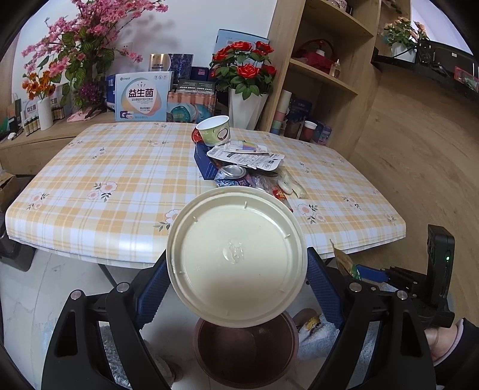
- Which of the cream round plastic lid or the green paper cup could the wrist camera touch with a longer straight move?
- The green paper cup.
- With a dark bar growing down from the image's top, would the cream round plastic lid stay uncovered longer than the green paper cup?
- Yes.
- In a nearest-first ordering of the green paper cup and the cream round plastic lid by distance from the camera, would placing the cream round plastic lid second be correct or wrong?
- Wrong.
